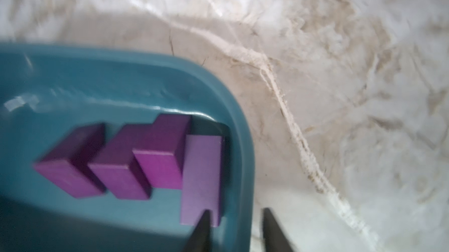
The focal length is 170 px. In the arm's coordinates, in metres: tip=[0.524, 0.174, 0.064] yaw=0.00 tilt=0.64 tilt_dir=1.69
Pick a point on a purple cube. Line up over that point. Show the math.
Purple cube: pixel (62, 167)
Where the gripper would land: (238, 218)
Error right in the picture ≈ -0.122 m
Error up in the picture ≈ 0.024 m
Picture right, in the arm's axes = (cos(yaw), sin(yaw)) = (cos(0.00), sin(0.00)) = (1.000, 0.000)
Picture up, in the arm's axes = (-sin(yaw), cos(yaw)) = (0.000, 1.000)
Move = error right × picture right + error up × picture up = -0.122 × (1.000, 0.000) + 0.024 × (0.000, 1.000) = (-0.122, 0.024) m
Goal = tip + move = (0.524, 0.174) + (-0.122, 0.024) = (0.402, 0.198) m
Length of the move = √((-0.122)² + 0.024²) = 0.124 m
Lined up before moving (within 0.02 m)? 0.124 ≥ 0.02, so no
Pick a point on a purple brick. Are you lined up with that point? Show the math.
Purple brick: pixel (159, 150)
Where the gripper would land: (238, 218)
Error right in the picture ≈ -0.052 m
Error up in the picture ≈ 0.035 m
Picture right, in the arm's axes = (cos(yaw), sin(yaw)) = (cos(0.00), sin(0.00)) = (1.000, 0.000)
Picture up, in the arm's axes = (-sin(yaw), cos(yaw)) = (0.000, 1.000)
Move = error right × picture right + error up × picture up = -0.052 × (1.000, 0.000) + 0.035 × (0.000, 1.000) = (-0.052, 0.035) m
Goal = tip + move = (0.524, 0.174) + (-0.052, 0.035) = (0.472, 0.209) m
Length of the move = √((-0.052)² + 0.035²) = 0.063 m
Lined up (within 0.02 m)? 0.063 ≥ 0.02, so no
